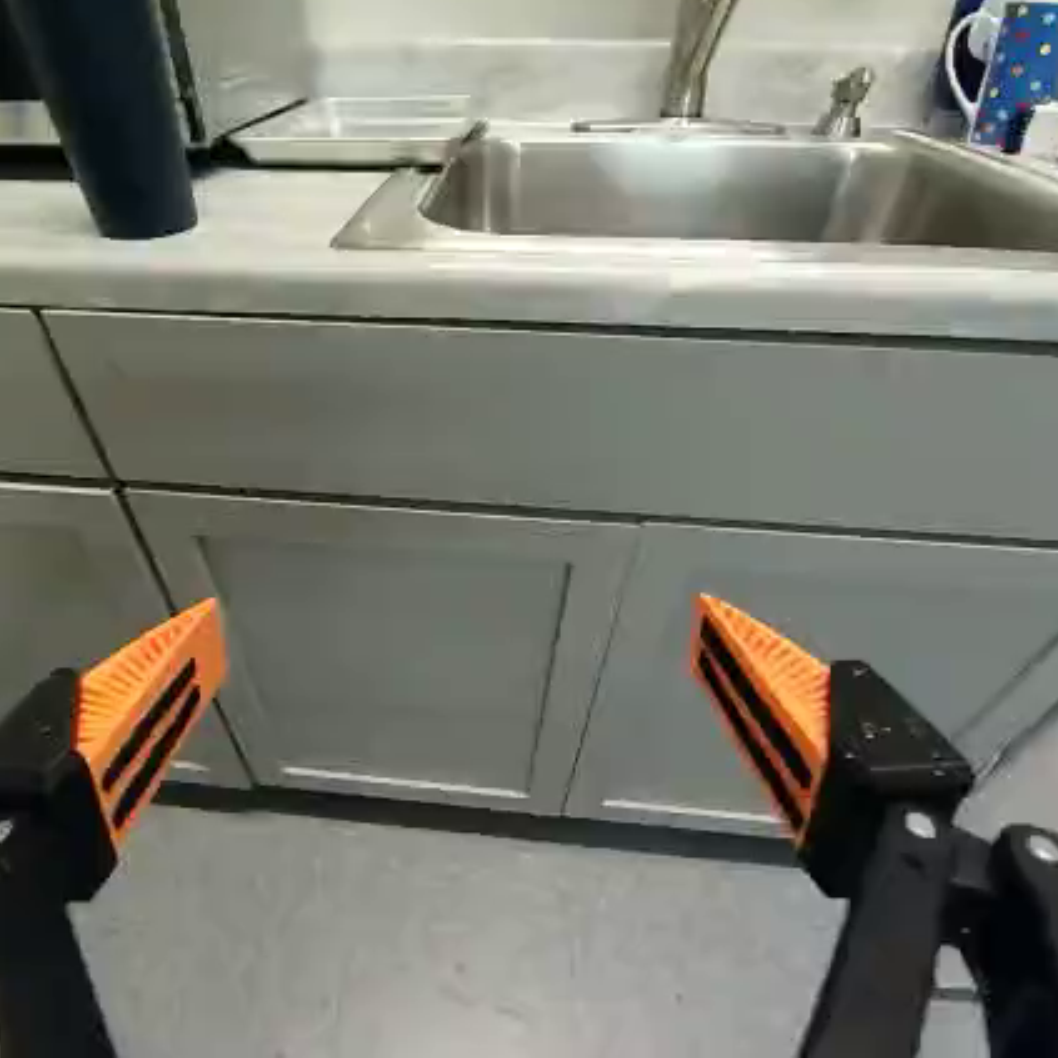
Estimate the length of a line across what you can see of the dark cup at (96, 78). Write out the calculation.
Physical size ≈ 8.0 cm
Edges: (44, 96), (165, 56)
Apparent size = √((165 − 44)² + (96 − 56)²) = 127 px
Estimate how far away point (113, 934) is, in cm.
83.0
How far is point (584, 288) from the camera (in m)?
0.378
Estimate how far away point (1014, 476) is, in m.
0.437
